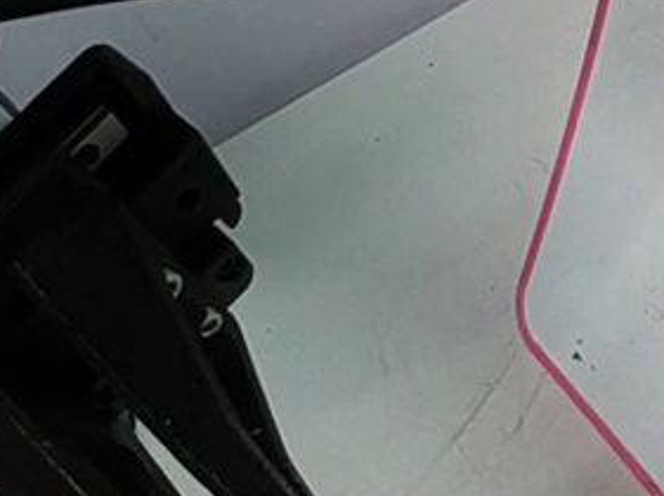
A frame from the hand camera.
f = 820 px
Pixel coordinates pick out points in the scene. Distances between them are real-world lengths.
A straight line from the spot at column 565, row 383 to the spot at column 393, row 93 would be 330 mm long.
A straight line from the spot at column 558, row 201 to the spot at column 464, row 55 would be 305 mm long.
A straight line from the spot at column 303, row 112 to the spot at column 414, row 395 would be 313 mm long.
The distance from the camera to the spot at column 303, row 112 is 679 mm.
Checking the spot at column 414, row 395 against the spot at column 558, row 201, the one with less depth is the spot at column 558, row 201.
Looking at the spot at column 225, row 140 and the spot at column 565, row 383, the camera sits closer to the spot at column 565, row 383.
